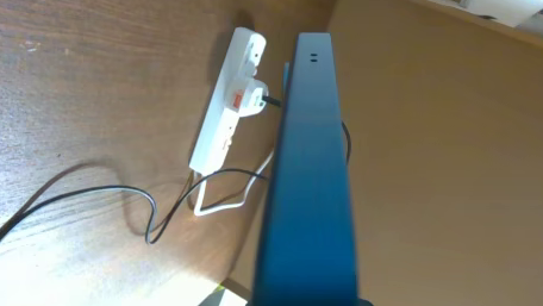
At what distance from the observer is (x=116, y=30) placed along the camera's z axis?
0.334m

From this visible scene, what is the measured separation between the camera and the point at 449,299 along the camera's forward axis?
2.639 ft

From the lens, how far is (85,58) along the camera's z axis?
319mm

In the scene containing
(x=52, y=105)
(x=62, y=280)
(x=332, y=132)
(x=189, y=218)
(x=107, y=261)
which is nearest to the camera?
(x=332, y=132)

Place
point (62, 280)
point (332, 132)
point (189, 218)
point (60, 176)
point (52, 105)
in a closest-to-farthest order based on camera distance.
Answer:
point (332, 132) < point (52, 105) < point (60, 176) < point (62, 280) < point (189, 218)

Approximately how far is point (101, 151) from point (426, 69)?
65.3 cm

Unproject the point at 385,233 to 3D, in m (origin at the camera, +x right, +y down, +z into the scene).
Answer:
(0.255, 0.181, 0.845)

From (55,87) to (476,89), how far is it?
0.734m

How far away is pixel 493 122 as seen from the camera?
74.1 cm

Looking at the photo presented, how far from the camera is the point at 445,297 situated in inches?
31.77

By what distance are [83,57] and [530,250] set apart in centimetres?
83.5

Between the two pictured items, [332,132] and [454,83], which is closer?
[332,132]

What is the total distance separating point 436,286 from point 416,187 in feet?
0.733

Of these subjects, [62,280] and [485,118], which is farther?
[485,118]

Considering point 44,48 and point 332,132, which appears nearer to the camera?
point 332,132

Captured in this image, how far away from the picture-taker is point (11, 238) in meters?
0.334

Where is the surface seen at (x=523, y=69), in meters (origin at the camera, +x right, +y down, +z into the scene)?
(0.501, -0.167, 0.717)

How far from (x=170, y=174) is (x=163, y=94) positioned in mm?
126

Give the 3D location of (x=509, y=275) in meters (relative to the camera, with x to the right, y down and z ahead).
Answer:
(0.493, 0.255, 0.752)

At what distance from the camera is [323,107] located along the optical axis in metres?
0.108

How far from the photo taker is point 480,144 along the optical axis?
2.469 ft

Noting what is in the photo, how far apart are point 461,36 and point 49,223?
2.519ft

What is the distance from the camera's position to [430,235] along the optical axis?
2.643ft
